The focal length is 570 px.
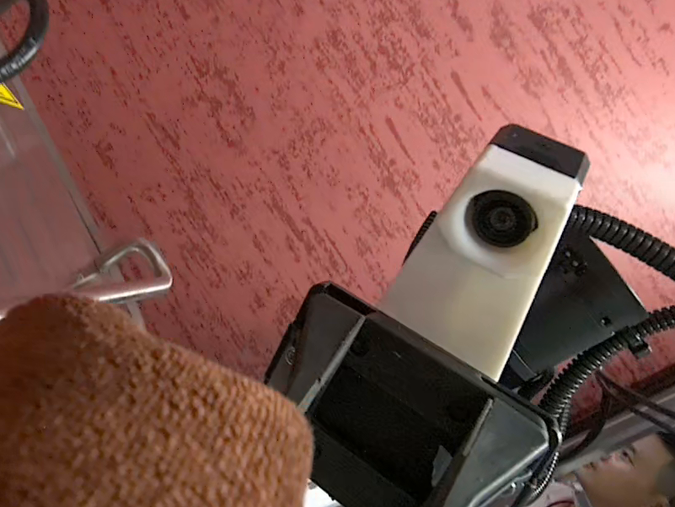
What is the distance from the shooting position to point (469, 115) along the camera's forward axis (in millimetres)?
755

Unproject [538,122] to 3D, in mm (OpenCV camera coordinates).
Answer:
(221, -146, 760)

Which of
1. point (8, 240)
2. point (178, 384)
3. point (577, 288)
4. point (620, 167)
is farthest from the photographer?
point (620, 167)

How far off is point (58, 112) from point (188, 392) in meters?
0.781

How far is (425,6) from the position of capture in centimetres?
73.2

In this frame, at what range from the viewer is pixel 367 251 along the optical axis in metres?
0.779

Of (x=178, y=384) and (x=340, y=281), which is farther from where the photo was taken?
(x=340, y=281)

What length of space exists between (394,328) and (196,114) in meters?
0.586

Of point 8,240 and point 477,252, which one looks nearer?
point 8,240

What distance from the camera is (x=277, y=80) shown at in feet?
2.424

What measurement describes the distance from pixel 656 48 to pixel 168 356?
794 mm

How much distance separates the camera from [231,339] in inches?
31.32

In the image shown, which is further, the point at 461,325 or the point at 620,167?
the point at 620,167

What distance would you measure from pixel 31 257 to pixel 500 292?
163mm

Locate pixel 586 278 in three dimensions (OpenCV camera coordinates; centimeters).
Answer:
(10.1, 1.0, 28.8)

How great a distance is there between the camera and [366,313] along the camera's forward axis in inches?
9.67

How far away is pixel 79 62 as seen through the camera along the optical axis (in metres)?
0.723

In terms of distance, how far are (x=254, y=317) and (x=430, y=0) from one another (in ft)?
1.418

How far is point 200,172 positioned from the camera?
2.474 feet

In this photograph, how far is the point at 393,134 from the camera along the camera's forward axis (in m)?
0.756

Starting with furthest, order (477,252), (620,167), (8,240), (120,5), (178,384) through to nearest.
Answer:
(620,167), (120,5), (477,252), (8,240), (178,384)

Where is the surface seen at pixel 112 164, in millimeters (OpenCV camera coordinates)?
(-315, -117, 748)

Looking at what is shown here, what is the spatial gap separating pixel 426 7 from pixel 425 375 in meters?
0.600
